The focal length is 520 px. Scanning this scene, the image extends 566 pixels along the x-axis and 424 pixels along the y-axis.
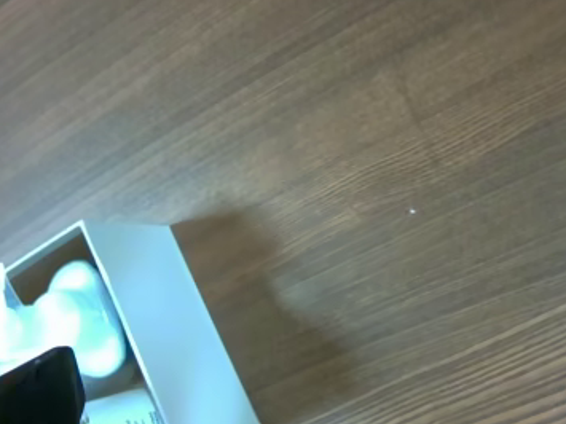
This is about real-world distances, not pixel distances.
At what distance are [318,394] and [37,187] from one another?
33.4cm

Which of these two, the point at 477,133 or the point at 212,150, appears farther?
the point at 212,150

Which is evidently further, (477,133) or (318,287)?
(318,287)

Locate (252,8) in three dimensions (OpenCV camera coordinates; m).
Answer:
(-0.026, -0.179, 0.453)

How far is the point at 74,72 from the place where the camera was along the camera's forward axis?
0.521 m

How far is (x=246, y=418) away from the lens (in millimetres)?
417

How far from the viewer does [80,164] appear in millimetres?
510

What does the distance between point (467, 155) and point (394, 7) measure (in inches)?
5.37

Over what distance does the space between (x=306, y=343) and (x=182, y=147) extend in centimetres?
20.1

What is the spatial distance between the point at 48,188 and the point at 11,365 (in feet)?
0.798

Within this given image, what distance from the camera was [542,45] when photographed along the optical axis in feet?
1.177

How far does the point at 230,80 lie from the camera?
0.456 m

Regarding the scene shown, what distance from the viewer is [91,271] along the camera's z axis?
0.376m

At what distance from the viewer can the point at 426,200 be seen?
38.4 cm

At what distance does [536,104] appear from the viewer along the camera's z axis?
0.358 meters

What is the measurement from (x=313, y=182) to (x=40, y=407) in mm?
343

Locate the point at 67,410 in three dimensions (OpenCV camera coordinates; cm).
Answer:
(-3.7, 3.4, 9.6)

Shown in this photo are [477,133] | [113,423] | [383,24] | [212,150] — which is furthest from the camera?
[212,150]

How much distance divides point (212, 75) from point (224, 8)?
0.204ft

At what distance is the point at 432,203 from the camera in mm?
382

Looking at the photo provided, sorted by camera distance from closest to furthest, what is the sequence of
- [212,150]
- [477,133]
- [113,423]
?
1. [113,423]
2. [477,133]
3. [212,150]

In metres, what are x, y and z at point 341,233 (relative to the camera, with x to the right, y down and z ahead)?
(0.047, 0.017, 0.408)

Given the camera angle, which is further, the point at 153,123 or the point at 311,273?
the point at 153,123
